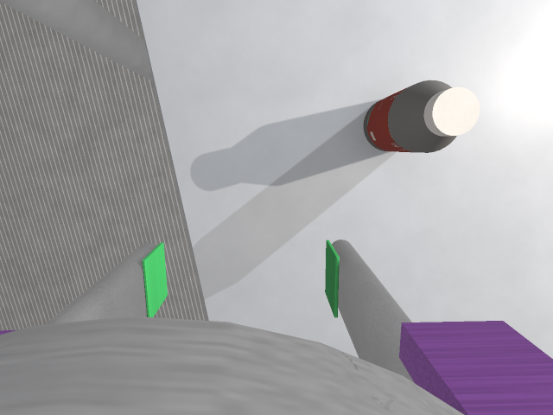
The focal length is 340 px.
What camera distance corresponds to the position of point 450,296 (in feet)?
1.246

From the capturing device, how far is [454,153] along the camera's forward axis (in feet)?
1.156

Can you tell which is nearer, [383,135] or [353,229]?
[383,135]

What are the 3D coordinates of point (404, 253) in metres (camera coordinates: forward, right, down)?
(0.371, 0.139, 0.050)

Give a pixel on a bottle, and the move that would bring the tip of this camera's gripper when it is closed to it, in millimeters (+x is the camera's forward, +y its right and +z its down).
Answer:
(421,118), offset (93, 112, -87)

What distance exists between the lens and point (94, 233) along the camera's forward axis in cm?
134.4

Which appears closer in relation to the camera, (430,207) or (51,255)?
(430,207)

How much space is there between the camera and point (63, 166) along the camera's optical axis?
1299 millimetres

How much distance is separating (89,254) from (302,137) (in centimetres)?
129.5

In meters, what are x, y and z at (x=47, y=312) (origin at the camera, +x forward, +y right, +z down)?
(1.403, -0.941, 0.431)

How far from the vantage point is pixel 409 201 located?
1.186ft

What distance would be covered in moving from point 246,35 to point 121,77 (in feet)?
3.600

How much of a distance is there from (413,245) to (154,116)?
1.143 meters

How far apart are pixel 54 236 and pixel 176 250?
1.589 feet

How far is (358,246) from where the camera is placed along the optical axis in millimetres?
370

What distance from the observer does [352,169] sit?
356mm

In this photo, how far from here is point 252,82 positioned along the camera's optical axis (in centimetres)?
34.1

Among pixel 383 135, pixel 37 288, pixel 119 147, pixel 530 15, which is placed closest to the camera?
pixel 383 135
